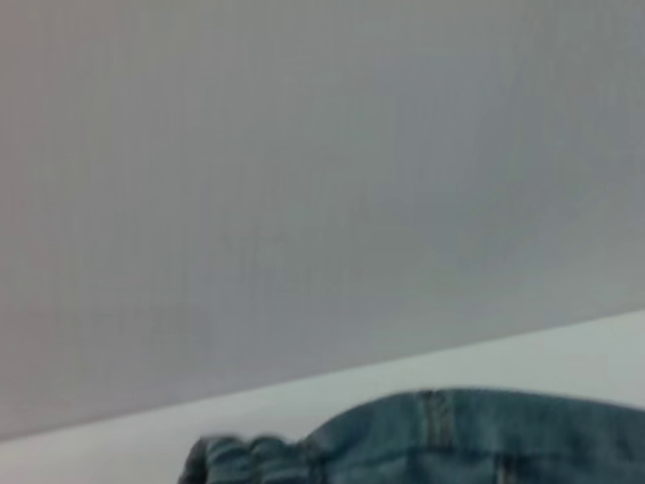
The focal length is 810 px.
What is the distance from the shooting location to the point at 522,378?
43.1cm

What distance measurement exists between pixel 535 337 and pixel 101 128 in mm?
273

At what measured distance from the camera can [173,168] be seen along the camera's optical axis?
31.9 cm

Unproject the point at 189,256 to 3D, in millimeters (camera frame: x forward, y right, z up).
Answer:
(347, -57, -6)

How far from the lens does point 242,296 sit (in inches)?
14.65

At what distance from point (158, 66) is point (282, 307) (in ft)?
0.46

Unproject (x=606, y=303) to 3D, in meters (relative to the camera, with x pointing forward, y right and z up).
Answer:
(0.479, 0.162, -0.035)

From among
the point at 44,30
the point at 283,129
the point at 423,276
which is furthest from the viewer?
the point at 423,276

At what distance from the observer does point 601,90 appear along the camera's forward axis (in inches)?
15.12

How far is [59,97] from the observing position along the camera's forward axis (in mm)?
285

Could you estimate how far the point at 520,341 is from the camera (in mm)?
457

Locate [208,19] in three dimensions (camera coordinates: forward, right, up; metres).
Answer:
(0.290, -0.040, 0.079)

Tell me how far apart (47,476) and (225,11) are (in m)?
0.21

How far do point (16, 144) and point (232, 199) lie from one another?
0.09m

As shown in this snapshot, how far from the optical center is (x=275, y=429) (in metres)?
0.38

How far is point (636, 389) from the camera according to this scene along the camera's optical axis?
43.0 centimetres

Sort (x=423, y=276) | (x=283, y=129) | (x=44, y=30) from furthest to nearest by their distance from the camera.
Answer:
(x=423, y=276), (x=283, y=129), (x=44, y=30)

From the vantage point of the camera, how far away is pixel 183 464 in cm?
36.2

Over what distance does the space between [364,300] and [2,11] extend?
215mm

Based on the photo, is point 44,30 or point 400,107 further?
point 400,107

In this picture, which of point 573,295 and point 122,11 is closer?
point 122,11

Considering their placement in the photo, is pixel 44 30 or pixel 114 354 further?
pixel 114 354

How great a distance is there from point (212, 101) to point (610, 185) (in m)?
0.22
